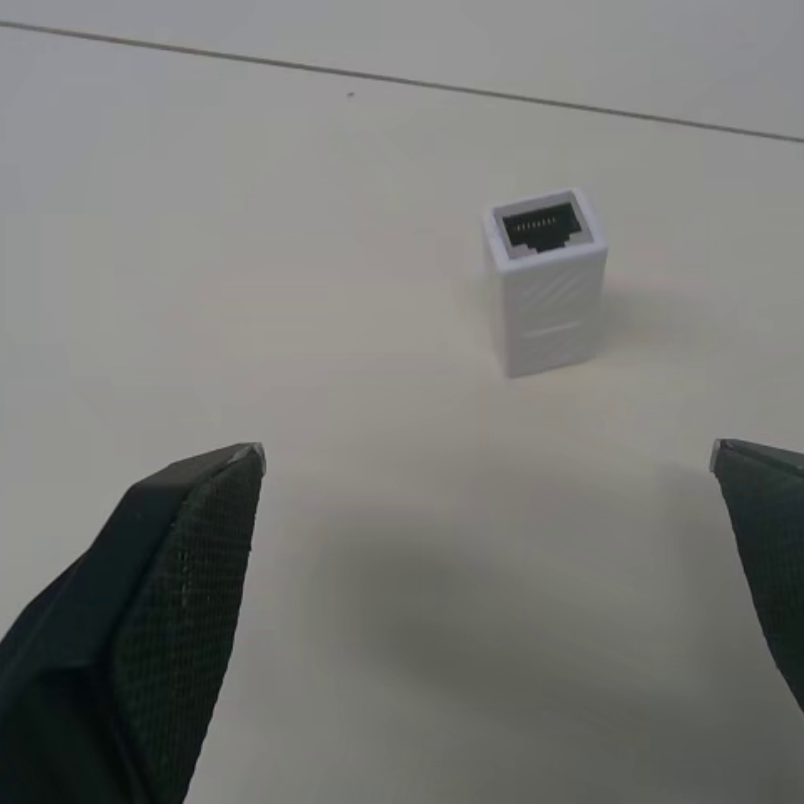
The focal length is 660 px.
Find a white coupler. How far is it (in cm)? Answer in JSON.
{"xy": [546, 280], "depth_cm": 12.5}
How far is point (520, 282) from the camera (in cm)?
12.4
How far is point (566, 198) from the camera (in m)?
0.128
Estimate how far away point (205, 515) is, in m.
0.077
